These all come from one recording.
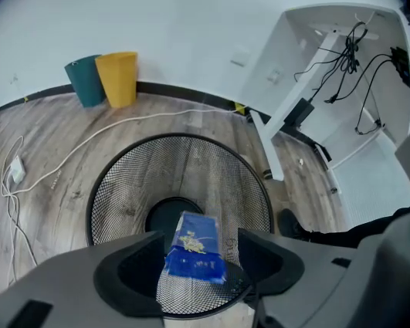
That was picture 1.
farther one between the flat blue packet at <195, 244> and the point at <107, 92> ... point at <107, 92>
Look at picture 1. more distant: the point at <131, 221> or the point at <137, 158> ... point at <137, 158>
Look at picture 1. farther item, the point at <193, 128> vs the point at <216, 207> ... point at <193, 128>
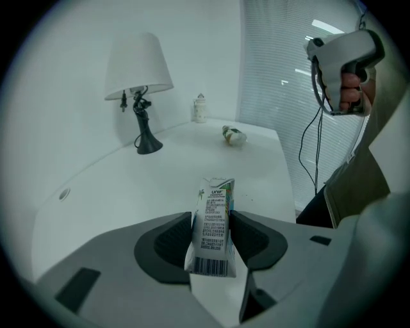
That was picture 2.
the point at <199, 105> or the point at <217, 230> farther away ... point at <199, 105>
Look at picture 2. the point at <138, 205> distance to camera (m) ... 0.15
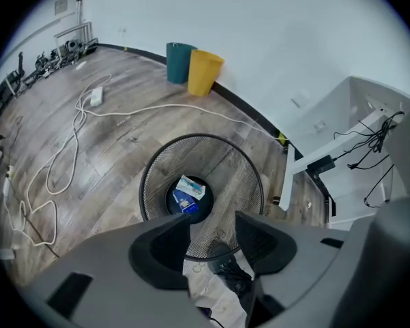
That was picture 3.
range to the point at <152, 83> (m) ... 0.68
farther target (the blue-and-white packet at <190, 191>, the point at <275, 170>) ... point at <275, 170>
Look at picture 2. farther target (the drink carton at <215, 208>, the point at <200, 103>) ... point at <200, 103>
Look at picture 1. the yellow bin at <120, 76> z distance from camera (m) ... 0.47
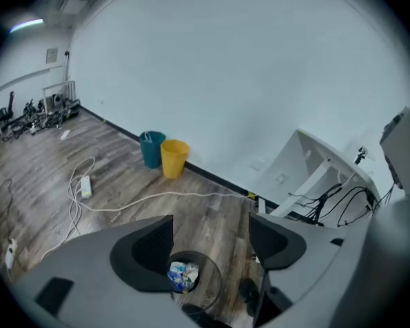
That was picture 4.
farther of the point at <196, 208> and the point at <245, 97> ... point at <196, 208>
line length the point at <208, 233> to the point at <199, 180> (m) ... 0.50
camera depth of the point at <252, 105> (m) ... 0.63
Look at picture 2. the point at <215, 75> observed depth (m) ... 0.61
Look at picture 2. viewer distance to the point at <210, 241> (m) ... 0.07
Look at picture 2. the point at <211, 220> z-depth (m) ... 0.09
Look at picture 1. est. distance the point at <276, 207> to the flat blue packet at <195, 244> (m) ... 0.56
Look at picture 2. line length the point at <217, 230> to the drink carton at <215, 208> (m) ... 0.02
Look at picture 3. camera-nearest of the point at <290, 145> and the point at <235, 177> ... point at <235, 177>
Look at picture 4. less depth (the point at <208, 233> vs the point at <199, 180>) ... point at <208, 233>
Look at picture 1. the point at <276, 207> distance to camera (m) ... 0.52
